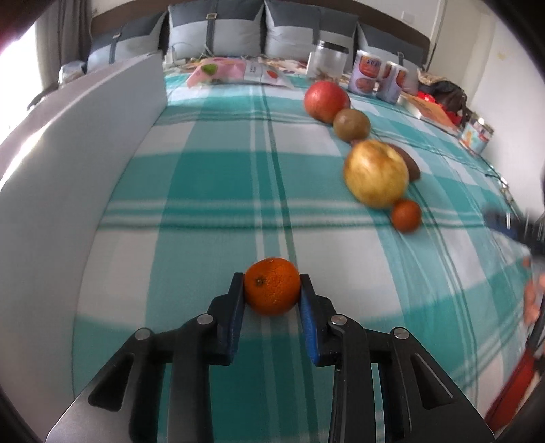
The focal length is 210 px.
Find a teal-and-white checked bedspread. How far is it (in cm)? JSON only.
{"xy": [211, 191], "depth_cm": 17.5}
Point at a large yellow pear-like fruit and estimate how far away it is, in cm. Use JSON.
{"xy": [376, 172], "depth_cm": 15.2}
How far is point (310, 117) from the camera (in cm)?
28.2
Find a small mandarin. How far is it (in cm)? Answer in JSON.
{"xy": [272, 289], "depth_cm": 10.4}
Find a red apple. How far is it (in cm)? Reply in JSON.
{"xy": [326, 101], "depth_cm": 23.8}
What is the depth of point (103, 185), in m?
0.15
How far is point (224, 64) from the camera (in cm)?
31.8
